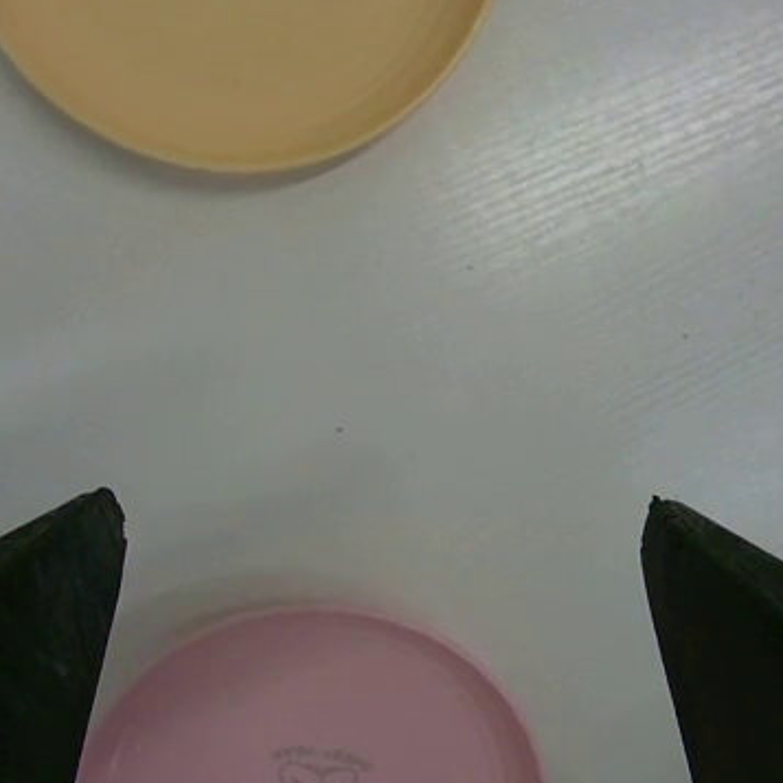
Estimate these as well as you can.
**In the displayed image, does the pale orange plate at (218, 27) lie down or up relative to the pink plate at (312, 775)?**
up

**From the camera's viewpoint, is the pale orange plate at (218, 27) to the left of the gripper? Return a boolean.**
true

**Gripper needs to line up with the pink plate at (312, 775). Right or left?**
left

